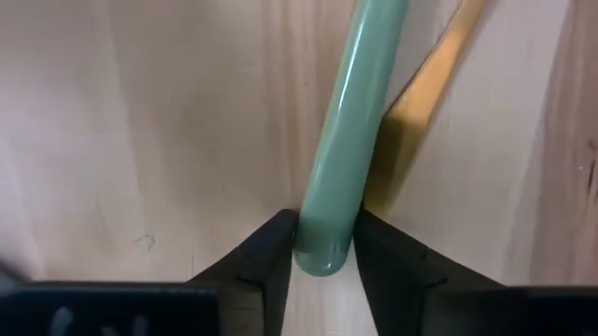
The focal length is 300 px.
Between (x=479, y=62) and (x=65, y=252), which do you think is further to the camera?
(x=65, y=252)

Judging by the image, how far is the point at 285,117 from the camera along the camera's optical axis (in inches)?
3.23

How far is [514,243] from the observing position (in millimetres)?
93

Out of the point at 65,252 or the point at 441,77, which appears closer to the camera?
the point at 441,77

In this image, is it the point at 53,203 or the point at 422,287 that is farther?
the point at 53,203

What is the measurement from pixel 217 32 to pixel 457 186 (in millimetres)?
78

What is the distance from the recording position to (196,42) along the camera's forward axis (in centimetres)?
7.7

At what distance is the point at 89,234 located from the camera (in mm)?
98

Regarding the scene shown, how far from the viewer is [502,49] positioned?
0.07 meters

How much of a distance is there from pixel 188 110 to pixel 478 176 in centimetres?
8.4

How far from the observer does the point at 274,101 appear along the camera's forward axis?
0.08 metres

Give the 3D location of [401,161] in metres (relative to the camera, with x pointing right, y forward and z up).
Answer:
(0.028, 0.084, 0.002)

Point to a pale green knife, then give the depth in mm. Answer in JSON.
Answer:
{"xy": [350, 148], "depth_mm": 77}

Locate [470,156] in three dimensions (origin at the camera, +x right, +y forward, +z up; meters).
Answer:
(0.047, 0.084, 0.004)

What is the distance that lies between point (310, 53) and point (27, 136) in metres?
0.09

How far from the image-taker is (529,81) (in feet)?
0.25

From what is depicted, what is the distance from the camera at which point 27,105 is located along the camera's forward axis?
8.4cm

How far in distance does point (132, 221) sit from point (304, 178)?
57 millimetres
